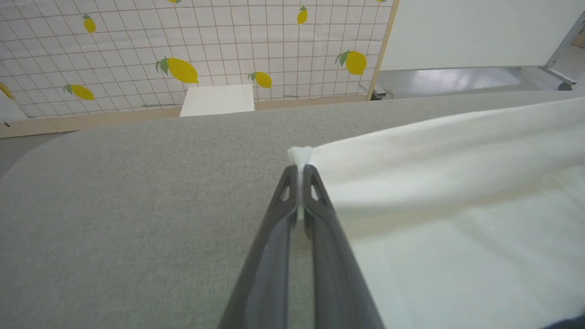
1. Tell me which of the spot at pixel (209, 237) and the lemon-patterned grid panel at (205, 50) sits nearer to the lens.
spot at pixel (209, 237)
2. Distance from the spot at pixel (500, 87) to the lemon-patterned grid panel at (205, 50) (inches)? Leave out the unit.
58.5
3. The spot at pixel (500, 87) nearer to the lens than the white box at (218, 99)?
nope
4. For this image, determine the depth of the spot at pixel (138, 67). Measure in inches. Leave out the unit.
27.8
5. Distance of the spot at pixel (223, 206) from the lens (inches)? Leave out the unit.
8.4
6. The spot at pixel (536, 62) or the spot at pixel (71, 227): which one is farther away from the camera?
spot at pixel (536, 62)
